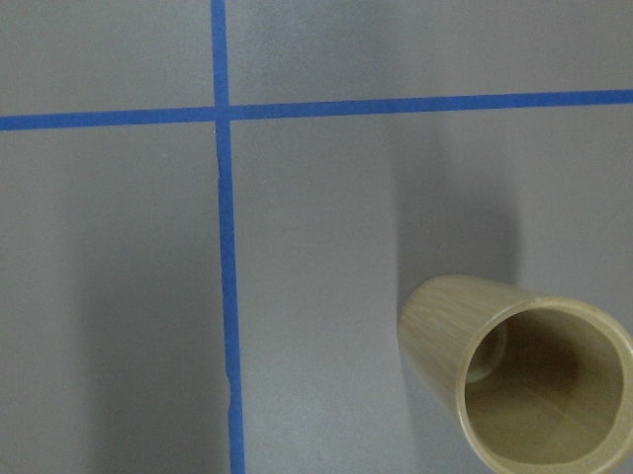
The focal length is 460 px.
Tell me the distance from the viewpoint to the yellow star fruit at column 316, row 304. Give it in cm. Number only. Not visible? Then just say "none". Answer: none
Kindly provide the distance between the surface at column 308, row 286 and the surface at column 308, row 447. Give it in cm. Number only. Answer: 11.3
